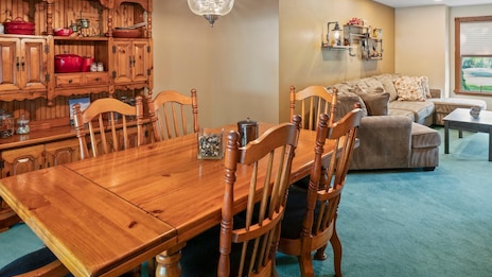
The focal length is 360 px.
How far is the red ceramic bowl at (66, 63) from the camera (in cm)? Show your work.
Opposite edges: (54, 63), (82, 63)
Actual span ~ 26.4 cm
Apparent span = 82 - 54 = 28 px
Distance from the camera = focal length * actual span / apparent span = 360 * 26.4 / 28 = 339.4 cm
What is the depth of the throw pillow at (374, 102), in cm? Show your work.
Opposite edges: (358, 94), (389, 94)
Actual span ~ 36.3 cm
Apparent span = 389 - 358 = 31 px
Distance from the camera = focal length * actual span / apparent span = 360 * 36.3 / 31 = 421.5 cm
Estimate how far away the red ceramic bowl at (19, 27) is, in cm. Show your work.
Opposite edges: (3, 25), (34, 26)
Actual span ~ 26.7 cm
Apparent span = sqrt((34 - 3)**2 + (26 - 25)**2) = 31 px
Distance from the camera = focal length * actual span / apparent span = 360 * 26.7 / 31 = 310.1 cm
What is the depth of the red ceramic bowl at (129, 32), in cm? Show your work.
Opposite edges: (111, 32), (142, 33)
Actual span ~ 32.5 cm
Apparent span = sqrt((142 - 111)**2 + (33 - 32)**2) = 31 px
Distance from the camera = focal length * actual span / apparent span = 360 * 32.5 / 31 = 377.4 cm
